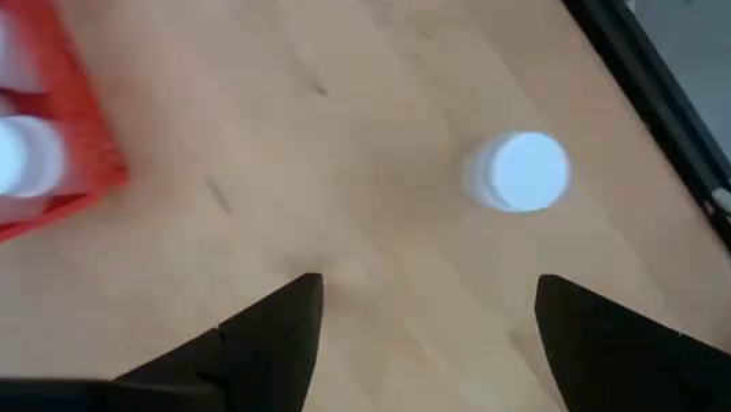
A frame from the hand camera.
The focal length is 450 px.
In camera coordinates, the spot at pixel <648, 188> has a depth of 27.2 centimetres.
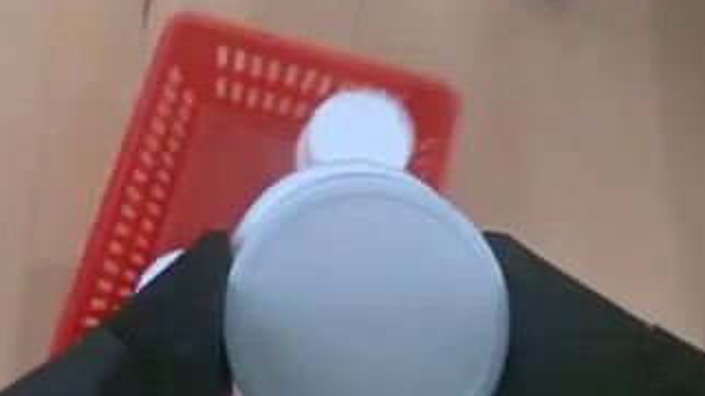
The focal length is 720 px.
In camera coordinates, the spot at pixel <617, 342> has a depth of 7.2 centimetres.
